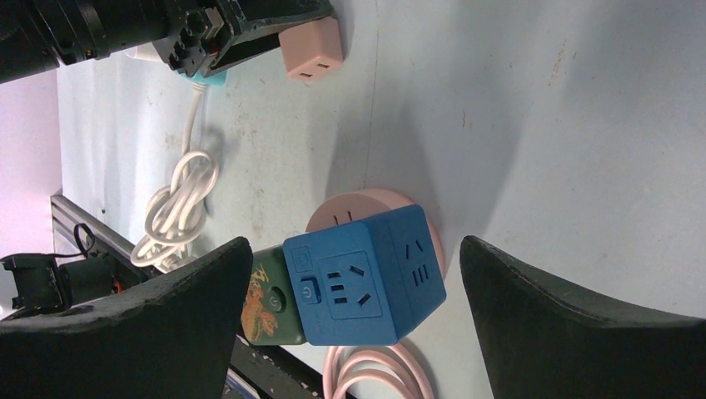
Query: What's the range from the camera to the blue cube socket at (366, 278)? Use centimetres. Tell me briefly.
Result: The distance from the camera to the blue cube socket at (366, 278) is 16.4 cm.
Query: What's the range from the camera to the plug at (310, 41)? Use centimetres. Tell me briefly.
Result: The distance from the camera to the plug at (310, 41) is 24.8 cm.
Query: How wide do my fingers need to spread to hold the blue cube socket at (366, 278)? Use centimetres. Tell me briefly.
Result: The blue cube socket at (366, 278) is approximately 7.9 cm in width.
